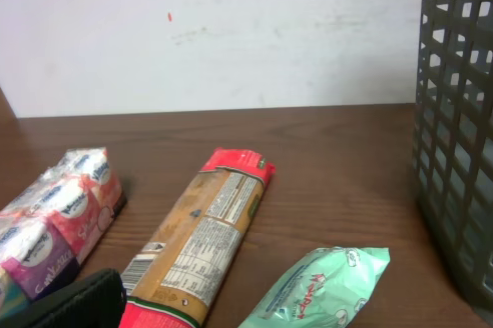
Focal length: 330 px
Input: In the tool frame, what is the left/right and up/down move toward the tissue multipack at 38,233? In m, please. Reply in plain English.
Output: The alignment correction needed for the tissue multipack at 38,233 in the gripper's frame is 0.201 meters left and 0.091 meters down.
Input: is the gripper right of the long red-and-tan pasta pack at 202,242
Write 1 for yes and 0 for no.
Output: 1
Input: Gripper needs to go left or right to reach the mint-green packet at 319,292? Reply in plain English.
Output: The lateral correction needed for the mint-green packet at 319,292 is to the right.
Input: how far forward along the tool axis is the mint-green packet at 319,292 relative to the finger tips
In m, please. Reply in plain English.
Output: The forward offset of the mint-green packet at 319,292 from the gripper's fingertips along the gripper's pointing direction is 0.096 meters.
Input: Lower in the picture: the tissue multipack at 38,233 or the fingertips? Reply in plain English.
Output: In the picture, the fingertips appear lower than the tissue multipack at 38,233.
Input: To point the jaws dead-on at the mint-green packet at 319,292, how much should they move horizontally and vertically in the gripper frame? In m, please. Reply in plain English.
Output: To center the mint-green packet at 319,292 on the tool axis, the gripper moves 0.028 meters right and 0.102 meters down.
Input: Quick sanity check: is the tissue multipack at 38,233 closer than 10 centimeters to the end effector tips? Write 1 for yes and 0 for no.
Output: 0
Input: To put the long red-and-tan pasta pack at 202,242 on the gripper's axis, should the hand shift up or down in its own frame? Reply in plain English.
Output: In the end effector's frame, the vertical direction toward the long red-and-tan pasta pack at 202,242 is down.
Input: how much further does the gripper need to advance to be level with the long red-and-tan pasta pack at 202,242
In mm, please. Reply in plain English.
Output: The approach depth from the fingertips to the long red-and-tan pasta pack at 202,242 is about 167 millimeters.
